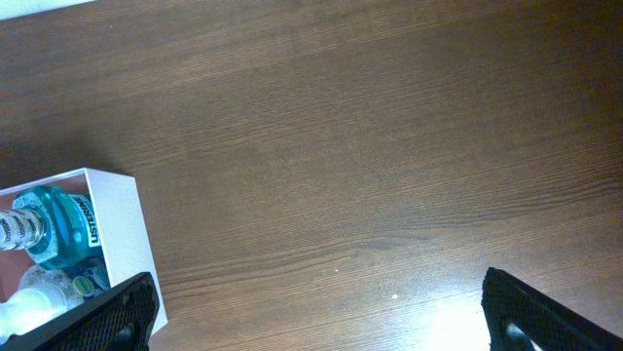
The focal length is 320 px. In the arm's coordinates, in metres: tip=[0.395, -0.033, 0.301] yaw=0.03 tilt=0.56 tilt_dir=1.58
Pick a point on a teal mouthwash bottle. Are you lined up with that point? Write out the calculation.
Teal mouthwash bottle: pixel (49, 225)
Spot straight below the gripper: (307, 234)
Error right in the image ~ -0.230 m
Error up in the image ~ 0.014 m
Image right, in the arm's axes = (cos(yaw), sin(yaw)) = (cos(0.03), sin(0.03)) = (1.000, 0.030)
Image up, in the arm's axes = (-sin(yaw), cos(yaw)) = (-0.030, 1.000)
Move = error right * image right + error up * image up = -0.230 * (1.000, 0.030) + 0.014 * (-0.030, 1.000) = (-0.230, 0.007) m
Target = tip + move = (0.395, -0.033) + (-0.230, 0.007) = (0.165, -0.026) m
Length of the move = sqrt((-0.230)**2 + 0.007**2) = 0.230 m
Lined up (within 0.02 m)? 0.230 >= 0.02, so no
